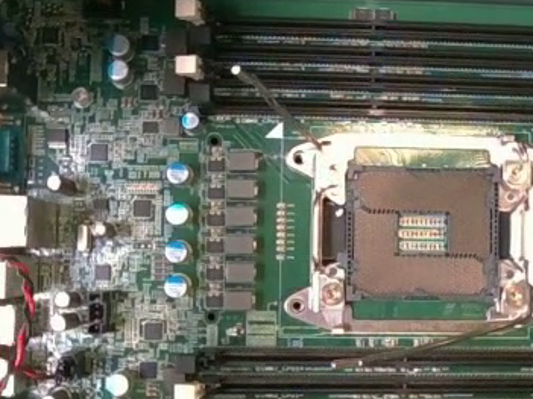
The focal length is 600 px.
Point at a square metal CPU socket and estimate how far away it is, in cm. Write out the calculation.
Position in the image: (421, 223)
Edges: (346, 232), (497, 232)
Size in the image = 497 − 346 = 151 px
True size ≈ 5.9 cm
Depth = focal length × true size / size in the image = 600 × 5.9 / 151 = 23.4 cm
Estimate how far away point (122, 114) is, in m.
0.23
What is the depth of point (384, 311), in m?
0.23
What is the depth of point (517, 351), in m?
0.23
